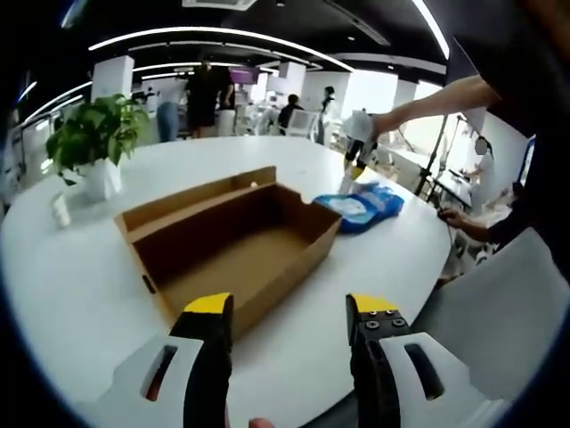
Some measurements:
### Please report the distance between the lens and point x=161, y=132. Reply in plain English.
Estimated at 200.3 centimetres.

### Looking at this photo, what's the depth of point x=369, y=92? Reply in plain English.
Estimated at 437.5 centimetres.

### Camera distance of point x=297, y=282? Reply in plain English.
Around 27.3 centimetres.

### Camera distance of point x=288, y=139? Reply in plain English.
Point x=288, y=139 sits about 117.4 centimetres away.

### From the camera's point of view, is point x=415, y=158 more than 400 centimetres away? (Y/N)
N.

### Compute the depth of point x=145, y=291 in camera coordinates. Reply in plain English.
Its depth is about 20.5 centimetres.

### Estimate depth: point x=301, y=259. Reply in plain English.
Close to 22.9 centimetres.

